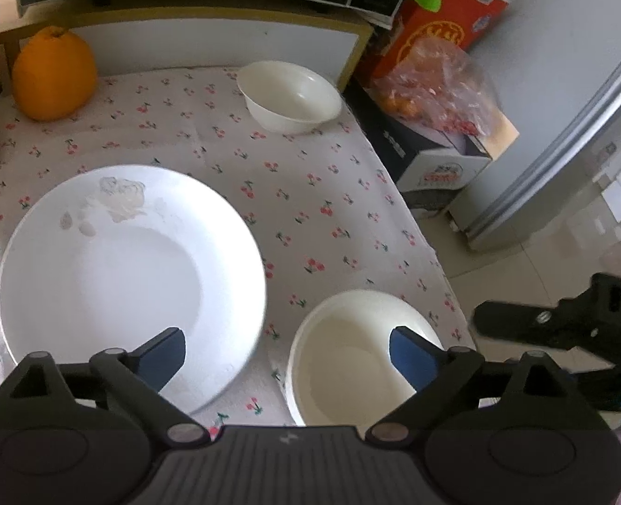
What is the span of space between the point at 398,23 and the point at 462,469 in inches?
26.25

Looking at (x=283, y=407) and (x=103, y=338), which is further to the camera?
(x=283, y=407)

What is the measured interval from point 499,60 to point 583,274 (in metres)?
1.043

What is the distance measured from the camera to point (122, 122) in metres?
0.290

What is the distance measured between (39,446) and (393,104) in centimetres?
65.8

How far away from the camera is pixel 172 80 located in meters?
0.345

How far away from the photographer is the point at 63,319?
0.564 feet

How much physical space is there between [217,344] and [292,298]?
0.081 metres

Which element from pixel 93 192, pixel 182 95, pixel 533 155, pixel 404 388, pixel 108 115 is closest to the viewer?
pixel 93 192

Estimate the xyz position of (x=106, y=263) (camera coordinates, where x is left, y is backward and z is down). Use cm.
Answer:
(13.5, -20.3, 0.7)

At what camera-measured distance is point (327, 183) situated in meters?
0.340

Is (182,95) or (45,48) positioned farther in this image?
(182,95)

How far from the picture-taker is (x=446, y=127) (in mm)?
605

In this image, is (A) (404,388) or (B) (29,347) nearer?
(B) (29,347)

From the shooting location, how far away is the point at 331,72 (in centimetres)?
48.5

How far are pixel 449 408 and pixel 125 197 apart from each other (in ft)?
0.765

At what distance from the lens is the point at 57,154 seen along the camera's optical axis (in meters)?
0.245

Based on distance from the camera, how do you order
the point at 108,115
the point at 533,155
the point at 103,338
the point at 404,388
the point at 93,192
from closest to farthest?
the point at 103,338 → the point at 93,192 → the point at 404,388 → the point at 108,115 → the point at 533,155

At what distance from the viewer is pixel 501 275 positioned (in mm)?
858

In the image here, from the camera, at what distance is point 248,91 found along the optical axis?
1.109 feet

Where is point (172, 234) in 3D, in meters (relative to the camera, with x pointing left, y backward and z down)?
(0.096, -0.228, -0.013)

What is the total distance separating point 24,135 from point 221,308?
26.9cm

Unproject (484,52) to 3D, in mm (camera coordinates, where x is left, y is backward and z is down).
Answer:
(-402, -619, -447)
